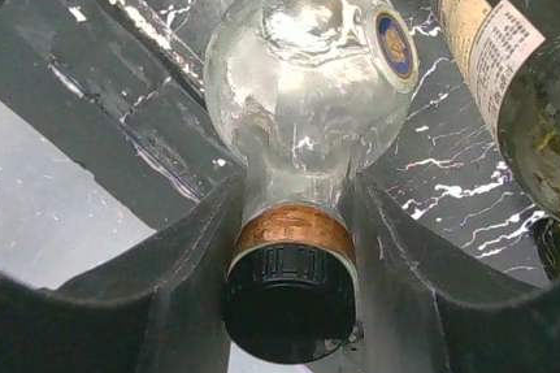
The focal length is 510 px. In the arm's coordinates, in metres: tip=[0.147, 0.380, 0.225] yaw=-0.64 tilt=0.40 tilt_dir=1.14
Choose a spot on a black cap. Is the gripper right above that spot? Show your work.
Black cap: pixel (291, 303)
Where the gripper would land: (299, 187)
Error right in the image ~ 0.002 m
Error up in the image ~ -0.003 m
Image right, in the arm's axes = (cos(yaw), sin(yaw)) = (cos(-0.64), sin(-0.64)) = (0.802, -0.597)
Image up, in the arm's axes = (-sin(yaw), cos(yaw)) = (0.597, 0.802)
Move = error right * image right + error up * image up = 0.002 * (0.802, -0.597) + (-0.003) * (0.597, 0.802) = (0.000, -0.004) m
Target = tip + move = (0.147, 0.380) + (0.000, -0.004) = (0.147, 0.376) m
Length of the move = sqrt(0.000**2 + (-0.004)**2) = 0.004 m
Lined up (within 0.02 m)? 0.004 < 0.02, so yes
